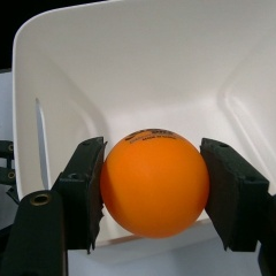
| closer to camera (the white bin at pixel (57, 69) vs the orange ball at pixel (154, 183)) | orange ball |
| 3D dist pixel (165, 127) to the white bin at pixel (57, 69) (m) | 0.15 |
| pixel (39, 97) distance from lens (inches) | 8 |
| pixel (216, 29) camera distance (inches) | 10 |
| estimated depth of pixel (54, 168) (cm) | 20 |
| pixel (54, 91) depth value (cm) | 24 |
